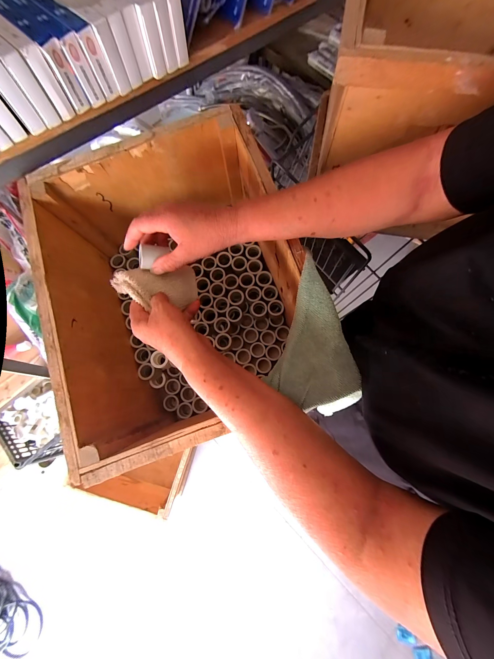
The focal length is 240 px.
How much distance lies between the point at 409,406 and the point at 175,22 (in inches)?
22.49

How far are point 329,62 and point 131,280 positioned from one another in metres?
1.444

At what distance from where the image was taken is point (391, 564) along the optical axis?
6.14 inches

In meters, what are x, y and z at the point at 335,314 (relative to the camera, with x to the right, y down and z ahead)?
(0.102, -0.018, 0.275)

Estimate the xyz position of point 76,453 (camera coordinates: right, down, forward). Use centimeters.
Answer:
(-19.3, 14.0, 26.9)

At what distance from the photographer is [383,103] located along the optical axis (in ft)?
0.937

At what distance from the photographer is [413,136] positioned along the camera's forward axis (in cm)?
30.9

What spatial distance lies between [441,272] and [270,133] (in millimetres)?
1128

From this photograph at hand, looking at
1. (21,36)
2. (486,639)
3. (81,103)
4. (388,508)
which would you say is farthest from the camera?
(81,103)

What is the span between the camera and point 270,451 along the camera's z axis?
0.200m

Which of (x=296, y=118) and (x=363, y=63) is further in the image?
(x=296, y=118)

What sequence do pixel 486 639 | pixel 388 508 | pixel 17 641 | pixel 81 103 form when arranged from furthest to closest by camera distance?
pixel 17 641 > pixel 81 103 > pixel 388 508 > pixel 486 639

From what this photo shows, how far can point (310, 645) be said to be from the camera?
105.5cm

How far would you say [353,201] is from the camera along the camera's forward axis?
0.838ft

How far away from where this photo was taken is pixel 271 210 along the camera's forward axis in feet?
0.876

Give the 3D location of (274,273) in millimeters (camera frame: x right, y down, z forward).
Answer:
(51, -104, 438)

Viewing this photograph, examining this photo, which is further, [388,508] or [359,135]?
[359,135]

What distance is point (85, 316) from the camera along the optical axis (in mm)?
363

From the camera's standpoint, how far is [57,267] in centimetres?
34.6

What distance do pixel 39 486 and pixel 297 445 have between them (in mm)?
1454

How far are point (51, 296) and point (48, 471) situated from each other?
1.231 meters

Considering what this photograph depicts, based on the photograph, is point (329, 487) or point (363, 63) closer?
point (329, 487)

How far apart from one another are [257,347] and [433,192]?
371mm
